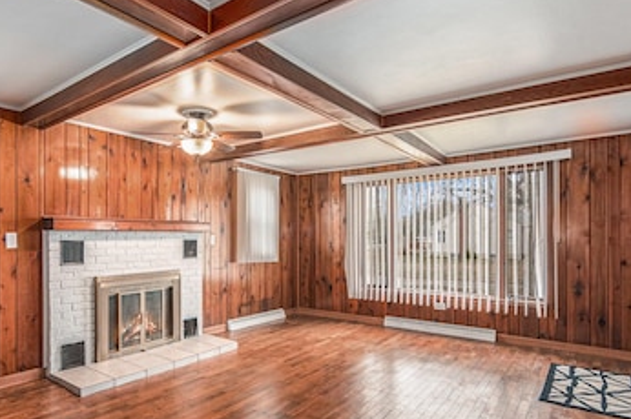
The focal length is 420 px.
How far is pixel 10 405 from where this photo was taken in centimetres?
268

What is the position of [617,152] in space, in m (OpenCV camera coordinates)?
(3.02, -0.55, 5.49)

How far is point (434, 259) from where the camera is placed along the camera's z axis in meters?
6.14

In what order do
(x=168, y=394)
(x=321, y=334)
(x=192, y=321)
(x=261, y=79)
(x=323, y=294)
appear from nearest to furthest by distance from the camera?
(x=261, y=79), (x=168, y=394), (x=192, y=321), (x=321, y=334), (x=323, y=294)

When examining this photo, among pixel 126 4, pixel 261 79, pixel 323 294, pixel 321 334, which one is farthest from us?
pixel 323 294

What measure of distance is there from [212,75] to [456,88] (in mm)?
1844

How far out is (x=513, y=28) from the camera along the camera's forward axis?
8.77ft

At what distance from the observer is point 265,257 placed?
6.38 metres

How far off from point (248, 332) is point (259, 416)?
2.76 metres

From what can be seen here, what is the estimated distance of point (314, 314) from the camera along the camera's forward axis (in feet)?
23.0

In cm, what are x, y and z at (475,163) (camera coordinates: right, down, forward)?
(182, -53, 596)

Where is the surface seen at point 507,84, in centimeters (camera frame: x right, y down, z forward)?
(129, -87, 359)

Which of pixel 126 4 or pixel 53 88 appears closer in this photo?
pixel 126 4

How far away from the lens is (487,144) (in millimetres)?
5676

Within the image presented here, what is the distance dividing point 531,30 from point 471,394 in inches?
108

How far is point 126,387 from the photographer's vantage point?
3309 mm

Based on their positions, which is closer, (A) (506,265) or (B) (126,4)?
(B) (126,4)

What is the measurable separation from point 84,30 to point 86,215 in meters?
2.28

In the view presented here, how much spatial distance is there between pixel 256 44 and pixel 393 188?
4.37 metres

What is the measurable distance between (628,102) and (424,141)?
1641 mm

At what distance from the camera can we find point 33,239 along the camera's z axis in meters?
3.37

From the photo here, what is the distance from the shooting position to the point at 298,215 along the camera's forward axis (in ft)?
24.1

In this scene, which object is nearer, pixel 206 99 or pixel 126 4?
pixel 126 4
